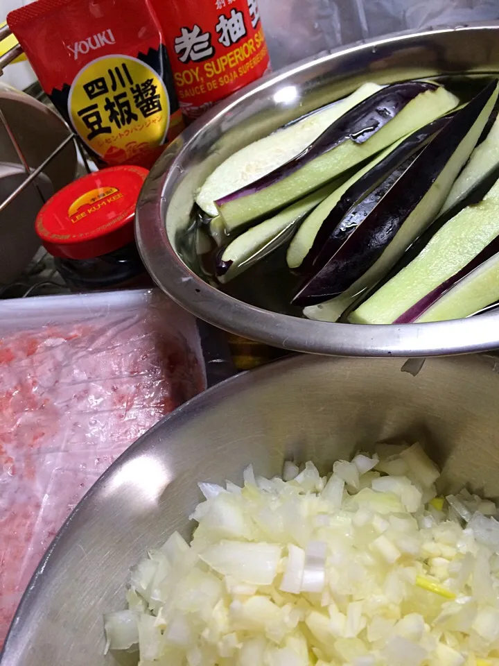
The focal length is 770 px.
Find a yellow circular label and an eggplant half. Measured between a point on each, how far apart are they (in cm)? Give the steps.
Yellow circular label: pixel (119, 107), depth ≈ 40.6 cm
Eggplant half: pixel (341, 148), depth ≈ 38.2 cm
Difference in the image plane ≈ 11.7 cm
Depth difference = 40.6 - 38.2 = 2.4 cm
Total distance = √(difference in the image plane² + depth difference²) = √(11.7² + 2.4²) = 11.9 cm
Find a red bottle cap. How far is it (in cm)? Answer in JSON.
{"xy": [92, 214], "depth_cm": 38.7}
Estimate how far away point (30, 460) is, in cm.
35.5
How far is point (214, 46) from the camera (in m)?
0.406
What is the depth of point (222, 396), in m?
0.325
